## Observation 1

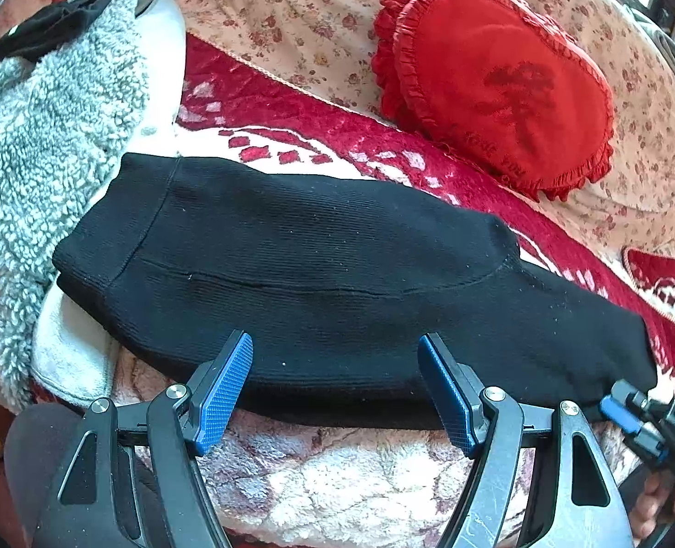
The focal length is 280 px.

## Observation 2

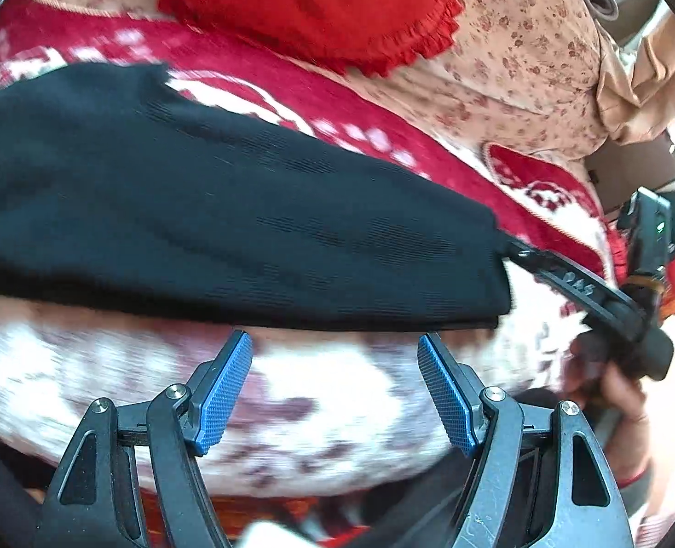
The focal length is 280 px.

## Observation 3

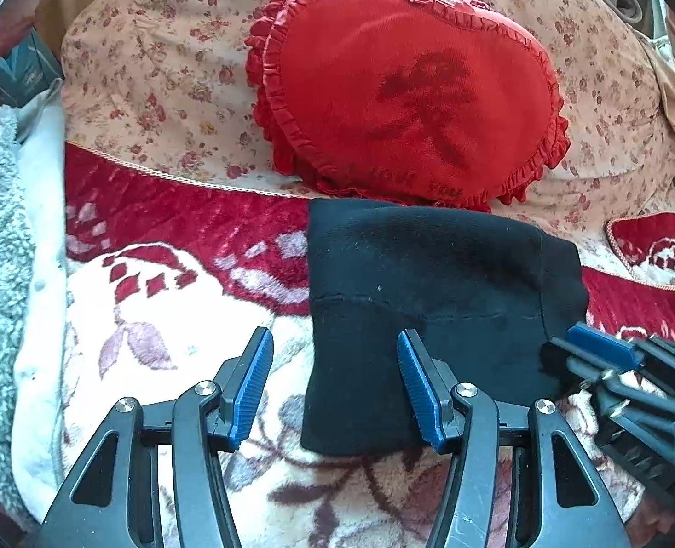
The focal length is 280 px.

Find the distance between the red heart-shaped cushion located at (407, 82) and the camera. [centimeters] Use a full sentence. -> Measured from the camera, the red heart-shaped cushion located at (407, 82) is 23.1 cm away.
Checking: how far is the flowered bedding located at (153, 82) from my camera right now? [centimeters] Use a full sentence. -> Seen from the camera, the flowered bedding located at (153, 82) lies at a depth of 30.9 cm.
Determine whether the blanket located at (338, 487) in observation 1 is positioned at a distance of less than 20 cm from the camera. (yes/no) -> yes
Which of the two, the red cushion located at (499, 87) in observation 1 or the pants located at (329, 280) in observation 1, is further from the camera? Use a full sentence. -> Of the red cushion located at (499, 87) in observation 1 and the pants located at (329, 280) in observation 1, the camera is farther from the red cushion.
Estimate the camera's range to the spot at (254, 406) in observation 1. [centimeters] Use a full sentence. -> From the lens, the spot at (254, 406) in observation 1 is about 12.8 cm away.
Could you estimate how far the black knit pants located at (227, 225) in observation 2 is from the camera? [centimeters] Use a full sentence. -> The depth of the black knit pants located at (227, 225) in observation 2 is 13.6 cm.
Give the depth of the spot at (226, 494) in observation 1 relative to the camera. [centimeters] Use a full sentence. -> The range from the camera to the spot at (226, 494) in observation 1 is 11.9 cm.
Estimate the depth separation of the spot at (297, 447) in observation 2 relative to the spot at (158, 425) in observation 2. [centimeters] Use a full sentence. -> The distance from the camera to the spot at (297, 447) in observation 2 minus the distance to the spot at (158, 425) in observation 2 comes out to 9.5 cm.
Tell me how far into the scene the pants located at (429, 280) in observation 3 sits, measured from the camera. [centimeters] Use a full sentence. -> Looking through the camera, the pants located at (429, 280) in observation 3 is about 15.8 cm away.
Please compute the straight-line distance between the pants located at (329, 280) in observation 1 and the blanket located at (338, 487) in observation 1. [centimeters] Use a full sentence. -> distance from the pants located at (329, 280) in observation 1 to the blanket located at (338, 487) in observation 1 is roughly 12.2 cm
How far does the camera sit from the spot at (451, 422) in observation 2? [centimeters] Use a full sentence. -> The depth of the spot at (451, 422) in observation 2 is 7.7 cm.
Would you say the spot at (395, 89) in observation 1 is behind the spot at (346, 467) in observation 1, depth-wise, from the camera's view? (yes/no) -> yes
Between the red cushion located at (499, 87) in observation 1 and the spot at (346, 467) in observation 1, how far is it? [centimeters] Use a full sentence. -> The vector from the spot at (346, 467) in observation 1 to the red cushion located at (499, 87) in observation 1 has a length of 42.3 cm.
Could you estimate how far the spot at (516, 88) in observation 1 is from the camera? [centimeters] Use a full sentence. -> The spot at (516, 88) in observation 1 has a depth from the camera of 25.3 cm.
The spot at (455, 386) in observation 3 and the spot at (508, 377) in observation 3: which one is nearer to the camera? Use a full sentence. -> Checking the spot at (455, 386) in observation 3 against the spot at (508, 377) in observation 3, the one with less depth is the spot at (455, 386) in observation 3.
